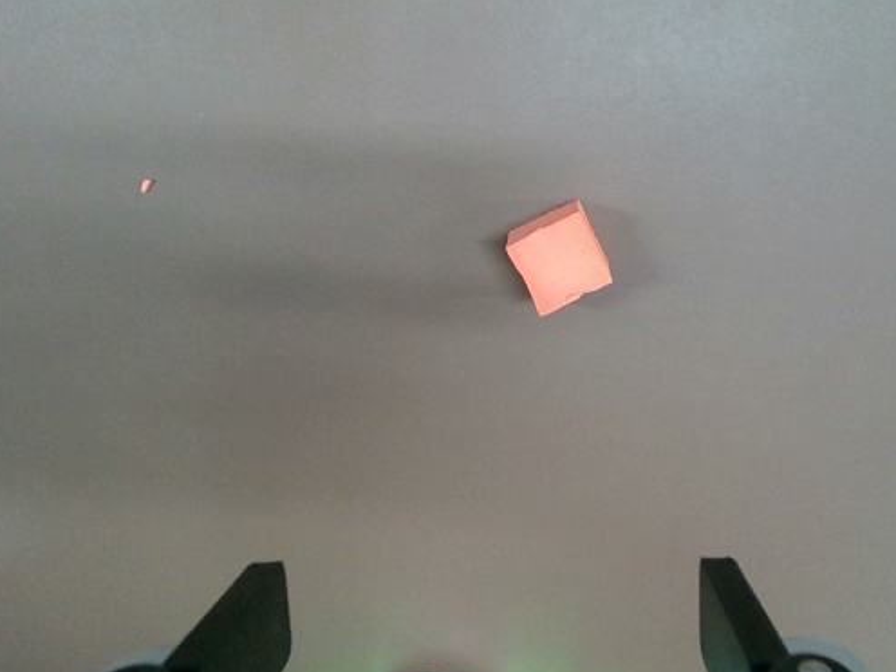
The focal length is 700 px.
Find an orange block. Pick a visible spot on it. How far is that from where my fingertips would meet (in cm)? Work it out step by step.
Where the fingertips would meet: pixel (495, 569), depth ≈ 16.4 cm
Orange block: pixel (559, 257), depth ≈ 51.8 cm
Forward = object depth − fingertip depth = 51.8 − 16.4 = 35.4 cm
Right of the fingertips ≈ 2.4 cm
Down from the fingertips ≈ -10.3 cm
Total distance = √(forward² + right² + down²) = √(35.4² + 2.4² + (-10.3)²) = 36.9 cm
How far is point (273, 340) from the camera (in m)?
0.605
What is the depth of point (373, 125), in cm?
54.8
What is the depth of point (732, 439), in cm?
62.5
